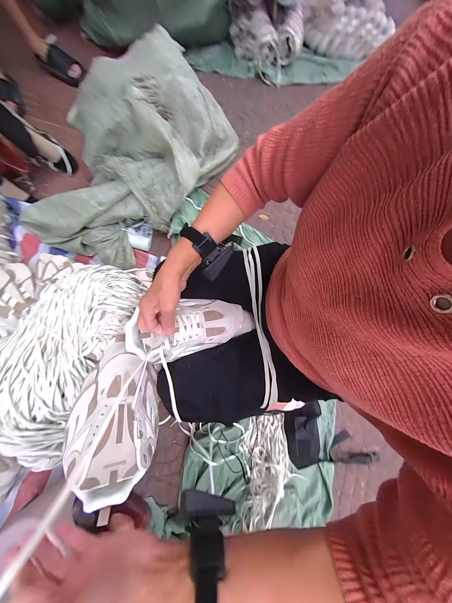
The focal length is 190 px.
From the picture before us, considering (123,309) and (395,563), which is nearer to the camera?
(395,563)

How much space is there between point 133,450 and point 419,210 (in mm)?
506

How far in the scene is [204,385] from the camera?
39.8 centimetres

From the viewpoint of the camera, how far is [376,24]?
0.938 metres

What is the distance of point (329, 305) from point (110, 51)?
1.651 metres

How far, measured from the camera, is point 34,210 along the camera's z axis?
0.639 m

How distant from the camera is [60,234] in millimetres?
719

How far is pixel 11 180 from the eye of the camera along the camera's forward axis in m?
0.761

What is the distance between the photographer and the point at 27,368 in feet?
1.398

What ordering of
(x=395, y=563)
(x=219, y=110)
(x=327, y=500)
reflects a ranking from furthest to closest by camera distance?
1. (x=219, y=110)
2. (x=327, y=500)
3. (x=395, y=563)

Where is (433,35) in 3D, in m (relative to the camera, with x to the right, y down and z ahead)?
(0.137, -0.175, 0.126)

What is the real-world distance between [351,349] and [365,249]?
0.330ft

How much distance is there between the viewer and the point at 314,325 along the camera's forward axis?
24.6cm

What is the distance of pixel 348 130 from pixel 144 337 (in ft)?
1.378

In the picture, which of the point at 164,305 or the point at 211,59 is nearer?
the point at 164,305

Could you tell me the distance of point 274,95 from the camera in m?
1.072

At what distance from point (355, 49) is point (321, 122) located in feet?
4.903

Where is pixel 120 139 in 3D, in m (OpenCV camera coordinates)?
(-0.374, -0.576, 0.685)

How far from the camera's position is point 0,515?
66.1cm

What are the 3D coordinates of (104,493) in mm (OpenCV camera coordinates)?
(-206, 327, 327)

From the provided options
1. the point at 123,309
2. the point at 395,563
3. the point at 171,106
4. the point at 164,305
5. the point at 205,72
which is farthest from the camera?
the point at 205,72

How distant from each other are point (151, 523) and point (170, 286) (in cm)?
81.8

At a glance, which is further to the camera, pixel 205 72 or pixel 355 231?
pixel 205 72
